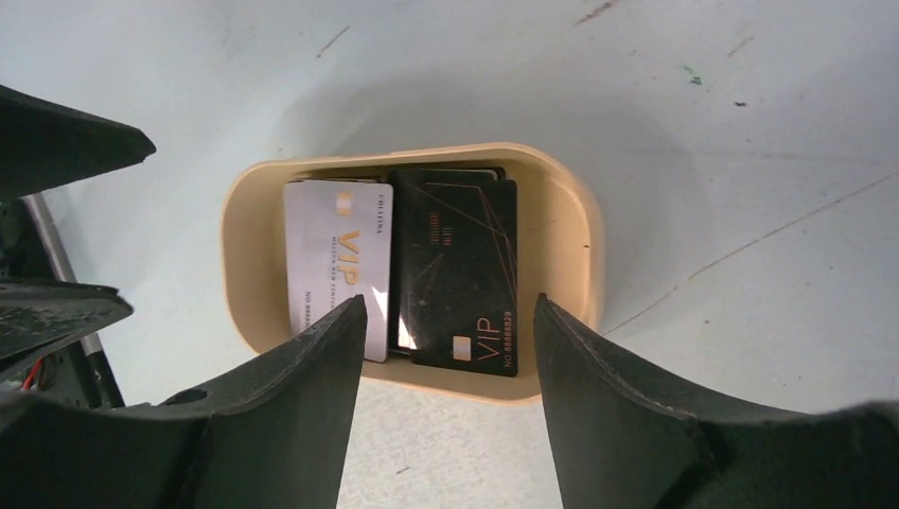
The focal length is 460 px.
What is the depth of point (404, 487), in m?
0.26
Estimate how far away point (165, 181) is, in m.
0.32
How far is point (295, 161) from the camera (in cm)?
22.0
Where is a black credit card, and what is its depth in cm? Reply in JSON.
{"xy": [457, 211], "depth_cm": 20.1}
